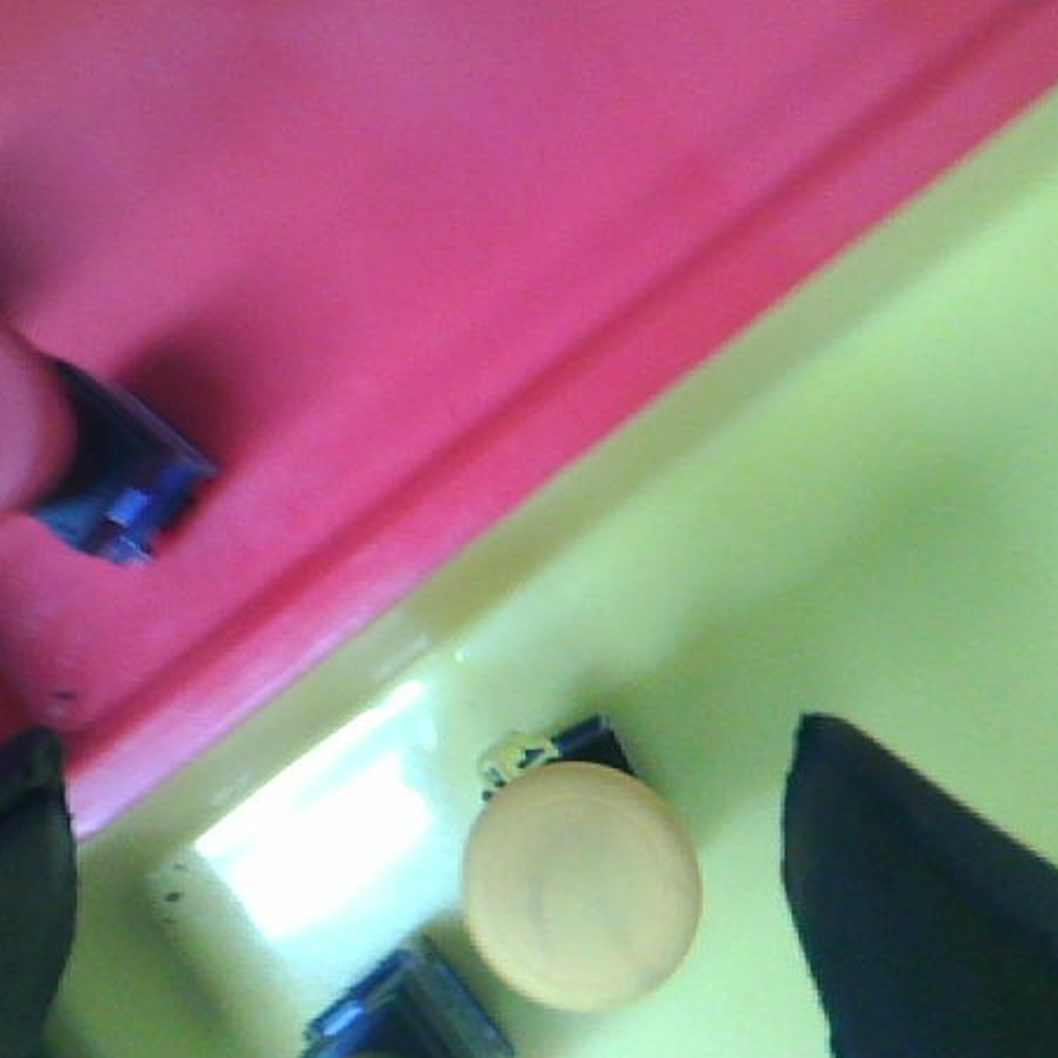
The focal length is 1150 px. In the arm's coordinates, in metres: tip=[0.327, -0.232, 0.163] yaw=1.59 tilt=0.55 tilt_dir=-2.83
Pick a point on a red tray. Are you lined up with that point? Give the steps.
Red tray: at (386, 223)
Where the gripper would land: (529, 765)
Gap right in the image ≈ -0.037 m
Gap up in the image ≈ 0.123 m
Image right, in the arm's axes = (cos(yaw), sin(yaw)) = (cos(1.59), sin(1.59)) = (-0.019, 1.000)
Image up, in the arm's axes = (-sin(yaw), cos(yaw)) = (-1.000, -0.019)
Move = gap right × image right + gap up × image up = -0.037 × (-0.019, 1.000) + 0.123 × (-1.000, -0.019) = (-0.122, -0.039) m
Target = tip + move = (0.327, -0.232) + (-0.122, -0.039) = (0.205, -0.271) m
Length of the move = √((-0.122)² + (-0.039)²) = 0.128 m
Lined up (within 0.02 m)? 0.128 ≥ 0.02, so no
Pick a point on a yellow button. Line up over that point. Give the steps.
Yellow button: at (582, 881)
Where the gripper would land: (529, 765)
Gap right in the image ≈ 0.008 m
Gap up in the image ≈ -0.017 m
Image right, in the arm's axes = (cos(yaw), sin(yaw)) = (cos(1.59), sin(1.59)) = (-0.019, 1.000)
Image up, in the arm's axes = (-sin(yaw), cos(yaw)) = (-1.000, -0.019)
Move = gap right × image right + gap up × image up = 0.008 × (-0.019, 1.000) + (-0.017) × (-1.000, -0.019) = (0.017, 0.008) m
Target = tip + move = (0.327, -0.232) + (0.017, 0.008) = (0.344, -0.224) m
Length of the move = √(0.017² + 0.008²) = 0.019 m
Lined up before moving (within 0.02 m)? 0.019 < 0.02, so yes
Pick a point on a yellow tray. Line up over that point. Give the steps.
Yellow tray: at (947, 454)
Where the gripper would land: (529, 765)
Gap right in the image ≈ 0.085 m
Gap up in the image ≈ 0.061 m
Image right, in the arm's axes = (cos(yaw), sin(yaw)) = (cos(1.59), sin(1.59)) = (-0.019, 1.000)
Image up, in the arm's axes = (-sin(yaw), cos(yaw)) = (-1.000, -0.019)
Move = gap right × image right + gap up × image up = 0.085 × (-0.019, 1.000) + 0.061 × (-1.000, -0.019) = (-0.063, 0.084) m
Target = tip + move = (0.327, -0.232) + (-0.063, 0.084) = (0.264, -0.148) m
Length of the move = √((-0.063)² + 0.084²) = 0.105 m
Lined up before moving (within 0.02 m)? 0.105 ≥ 0.02, so no
